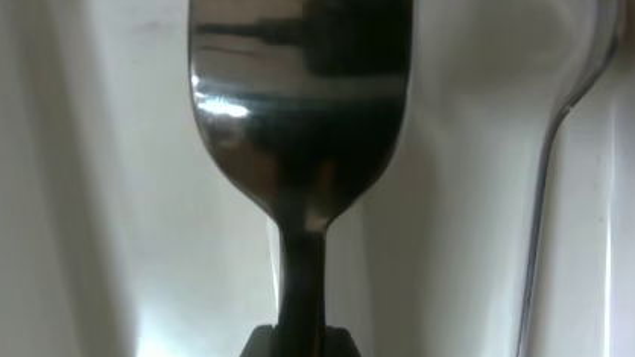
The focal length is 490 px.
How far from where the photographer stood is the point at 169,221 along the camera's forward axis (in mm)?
163

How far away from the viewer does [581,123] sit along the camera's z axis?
0.468 ft

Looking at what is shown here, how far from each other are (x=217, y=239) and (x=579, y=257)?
0.114 meters

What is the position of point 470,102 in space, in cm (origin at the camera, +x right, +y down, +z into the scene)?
(4.4, -2.2, 14.3)

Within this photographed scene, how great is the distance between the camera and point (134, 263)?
0.546 ft

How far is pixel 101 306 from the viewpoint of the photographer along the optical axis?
17.0 cm

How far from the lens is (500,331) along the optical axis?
0.526 ft

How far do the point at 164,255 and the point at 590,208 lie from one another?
13.5 cm

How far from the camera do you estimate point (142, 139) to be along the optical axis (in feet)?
0.516

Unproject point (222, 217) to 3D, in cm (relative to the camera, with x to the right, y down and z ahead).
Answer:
(-3.1, 1.3, 16.2)

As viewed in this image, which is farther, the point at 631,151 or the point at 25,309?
the point at 25,309

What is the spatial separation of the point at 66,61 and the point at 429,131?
116 millimetres

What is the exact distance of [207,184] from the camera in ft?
0.524

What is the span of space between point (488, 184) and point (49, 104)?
0.141 meters

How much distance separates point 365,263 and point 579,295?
0.067 meters

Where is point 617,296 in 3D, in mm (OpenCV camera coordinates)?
(93, 37, 156)

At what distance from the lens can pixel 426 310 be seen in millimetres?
160

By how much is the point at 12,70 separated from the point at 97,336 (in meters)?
0.095

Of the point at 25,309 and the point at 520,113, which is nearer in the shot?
the point at 520,113

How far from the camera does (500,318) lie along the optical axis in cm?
15.9
